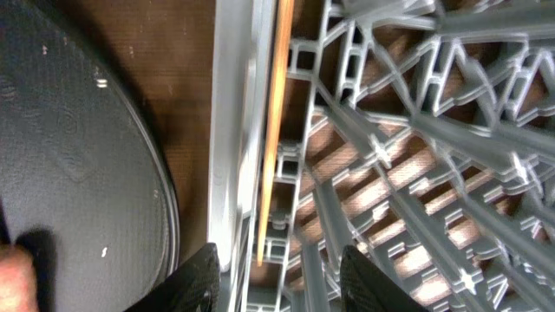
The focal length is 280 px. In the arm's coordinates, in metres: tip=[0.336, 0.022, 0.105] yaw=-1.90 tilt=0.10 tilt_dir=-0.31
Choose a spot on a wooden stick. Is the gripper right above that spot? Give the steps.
Wooden stick: pixel (272, 139)
Spot straight below the gripper: (275, 168)
Offset right in the picture ~ -0.002 m
Offset up in the picture ~ 0.017 m
Picture right, in the arm's axes = (cos(yaw), sin(yaw)) = (cos(-1.90), sin(-1.90)) = (-0.323, -0.946)
Picture up, in the arm's axes = (-sin(yaw), cos(yaw)) = (0.946, -0.323)
Move = offset right * picture right + offset up * picture up = -0.002 * (-0.323, -0.946) + 0.017 * (0.946, -0.323) = (0.017, -0.004) m
Goal = tip + move = (0.336, 0.022) + (0.017, -0.004) = (0.353, 0.018) m
Length of the move = sqrt(0.017**2 + (-0.004)**2) = 0.017 m
Lined up (within 0.02 m)? 0.017 < 0.02, so yes
